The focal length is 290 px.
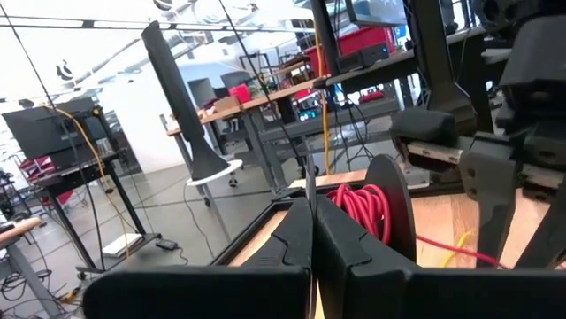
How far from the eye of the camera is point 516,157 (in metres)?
0.168

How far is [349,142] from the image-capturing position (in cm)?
219.4

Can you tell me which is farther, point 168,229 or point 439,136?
point 168,229

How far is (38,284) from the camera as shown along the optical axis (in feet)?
6.437

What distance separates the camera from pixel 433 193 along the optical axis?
50.3 cm

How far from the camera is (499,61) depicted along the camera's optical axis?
2.399 feet

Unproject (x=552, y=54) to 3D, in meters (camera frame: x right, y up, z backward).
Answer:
(0.122, 0.049, -0.130)

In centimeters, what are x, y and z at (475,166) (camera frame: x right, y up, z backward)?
(11.7, -0.2, -17.4)

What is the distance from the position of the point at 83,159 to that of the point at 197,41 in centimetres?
350.2

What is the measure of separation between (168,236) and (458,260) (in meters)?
2.906

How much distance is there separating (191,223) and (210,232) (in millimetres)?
445

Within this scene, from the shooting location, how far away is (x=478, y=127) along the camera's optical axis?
2.523ft

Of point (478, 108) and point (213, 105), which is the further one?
point (213, 105)

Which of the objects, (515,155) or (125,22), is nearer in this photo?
(515,155)

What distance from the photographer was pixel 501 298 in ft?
0.114

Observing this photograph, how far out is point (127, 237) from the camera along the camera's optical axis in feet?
8.885

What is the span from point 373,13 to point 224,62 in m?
4.914

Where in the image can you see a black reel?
(388, 199)
